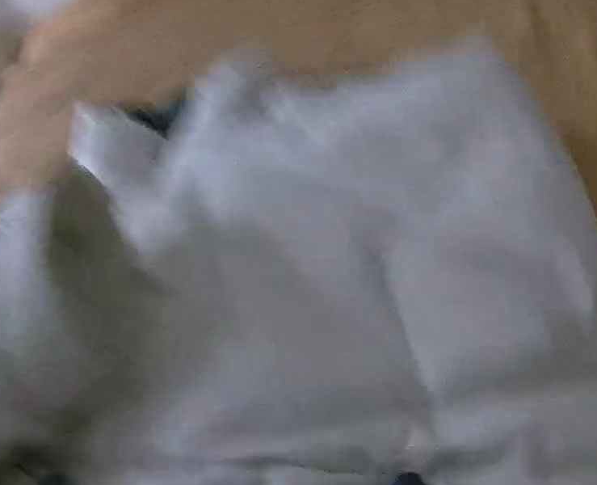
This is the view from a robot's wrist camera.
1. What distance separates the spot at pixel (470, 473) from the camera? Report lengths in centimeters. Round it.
The range from the camera to the spot at pixel (470, 473) is 11 cm.
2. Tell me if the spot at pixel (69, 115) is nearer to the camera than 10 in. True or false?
False.
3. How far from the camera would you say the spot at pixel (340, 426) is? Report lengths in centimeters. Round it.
Looking through the camera, the spot at pixel (340, 426) is about 12 cm away.
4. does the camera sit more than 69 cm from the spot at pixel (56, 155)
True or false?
False.
